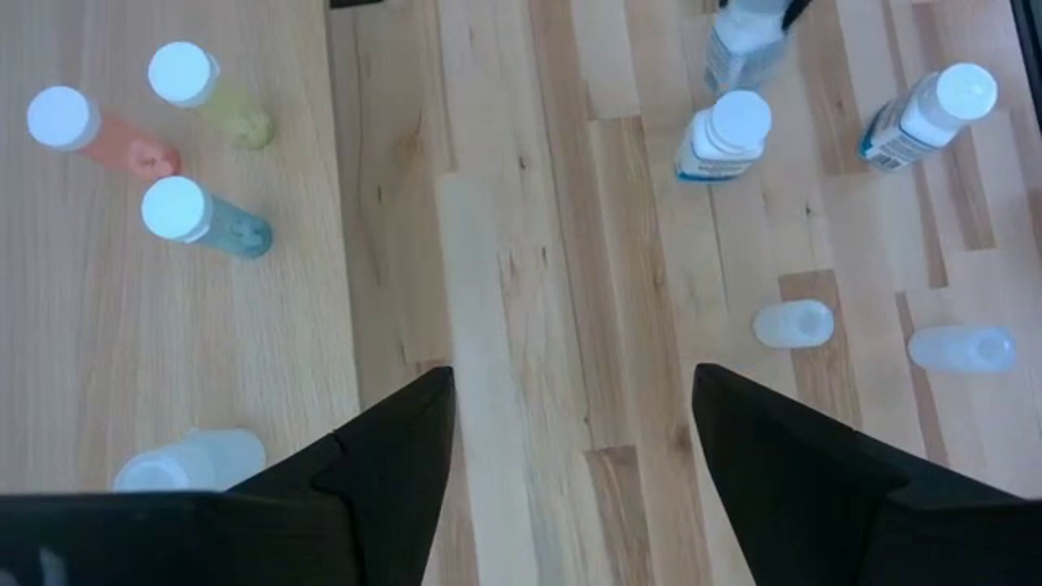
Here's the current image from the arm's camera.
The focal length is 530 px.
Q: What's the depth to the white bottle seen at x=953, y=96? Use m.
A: 0.345
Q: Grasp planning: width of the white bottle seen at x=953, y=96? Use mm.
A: 46
